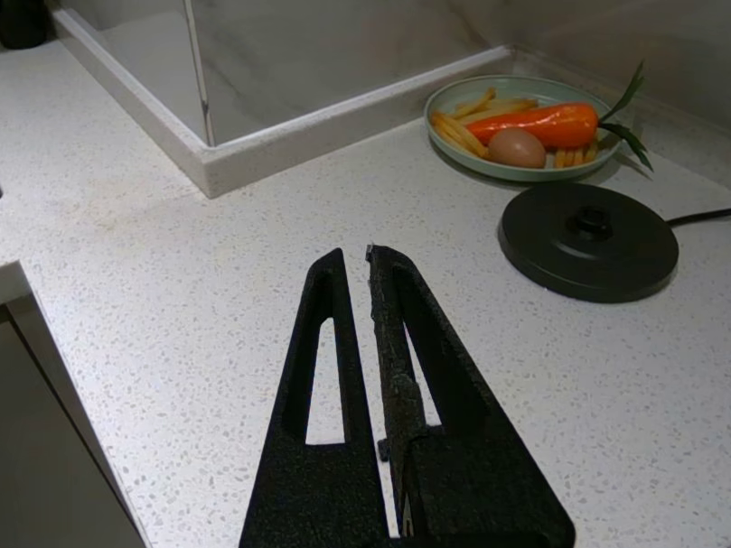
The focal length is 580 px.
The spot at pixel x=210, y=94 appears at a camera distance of 499 mm.
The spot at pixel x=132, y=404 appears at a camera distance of 373 mm.
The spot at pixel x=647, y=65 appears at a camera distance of 600 mm.
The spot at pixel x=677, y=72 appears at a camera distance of 579 mm.
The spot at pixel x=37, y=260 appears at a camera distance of 473 mm.
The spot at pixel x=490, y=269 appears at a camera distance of 478 mm.
